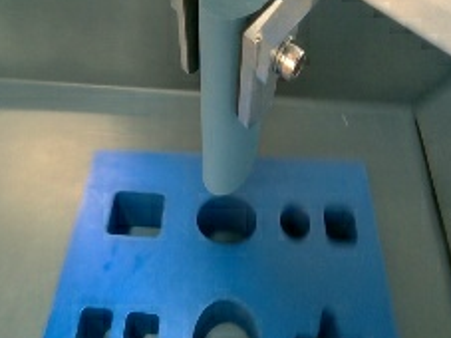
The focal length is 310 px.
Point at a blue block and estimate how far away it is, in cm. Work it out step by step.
Pixel: (302, 275)
Edge pixels: (62, 275), (384, 275)
Size in pixels = 384 - 62 = 322 px
Physical size: about 22.7 cm
Depth = focal length * physical size / size in pixels = 310 * 22.7 / 322 = 21.9 cm
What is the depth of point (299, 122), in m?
0.339
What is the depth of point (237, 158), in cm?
17.1
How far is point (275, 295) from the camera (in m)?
0.209
